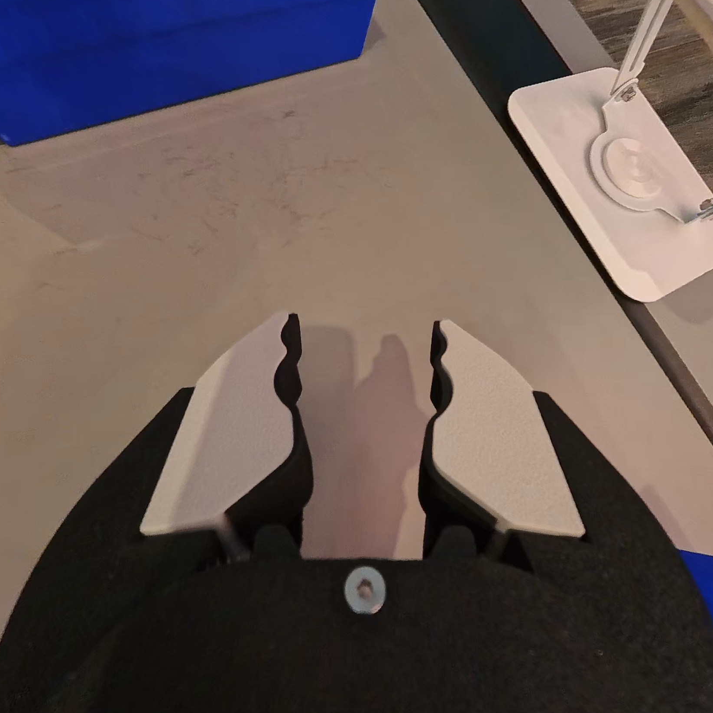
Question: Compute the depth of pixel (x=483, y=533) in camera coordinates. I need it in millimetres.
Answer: 64 millimetres.

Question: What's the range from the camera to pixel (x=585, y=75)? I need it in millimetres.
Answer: 332 millimetres.

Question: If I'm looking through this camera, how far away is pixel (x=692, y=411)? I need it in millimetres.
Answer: 271 millimetres.

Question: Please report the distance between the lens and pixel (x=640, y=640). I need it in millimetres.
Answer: 47 millimetres.

